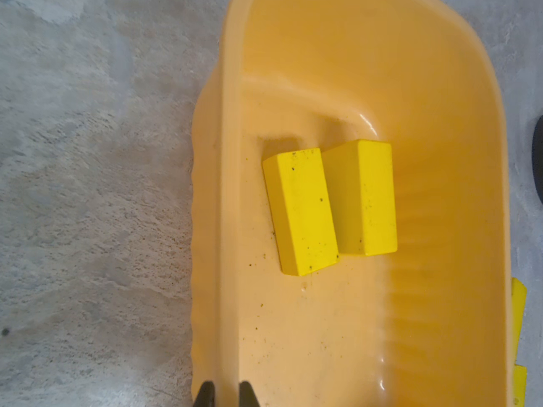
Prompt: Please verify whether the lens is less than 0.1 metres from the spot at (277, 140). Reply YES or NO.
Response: NO.

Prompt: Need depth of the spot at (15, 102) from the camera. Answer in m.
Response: 0.096 metres.

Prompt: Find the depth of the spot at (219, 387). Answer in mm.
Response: 75 millimetres.

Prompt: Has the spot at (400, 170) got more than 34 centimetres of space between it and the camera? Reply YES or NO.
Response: NO.

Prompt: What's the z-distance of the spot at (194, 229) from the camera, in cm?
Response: 13.0 centimetres.

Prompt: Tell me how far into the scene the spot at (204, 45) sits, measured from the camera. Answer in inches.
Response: 5.7 inches.

